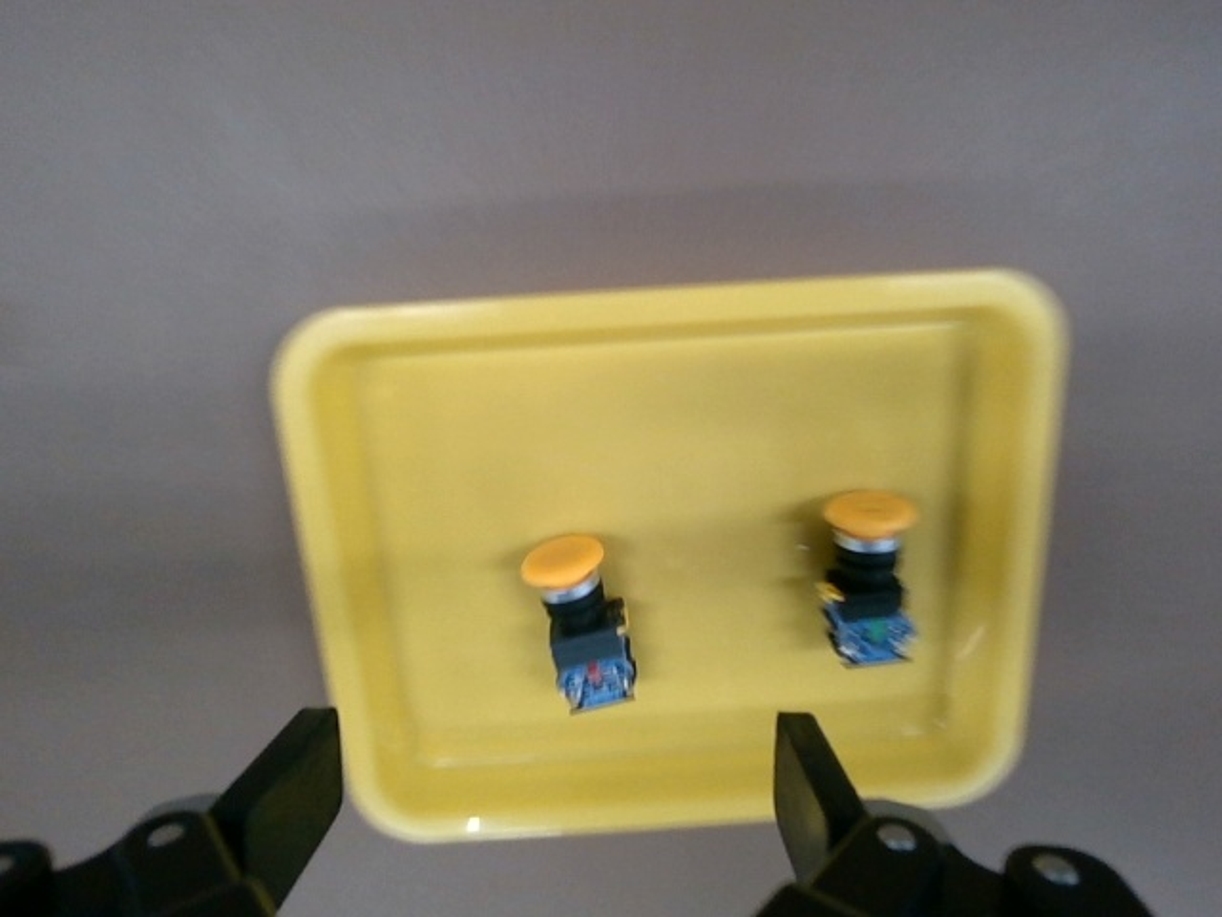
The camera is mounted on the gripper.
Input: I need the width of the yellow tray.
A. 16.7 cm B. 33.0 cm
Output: B
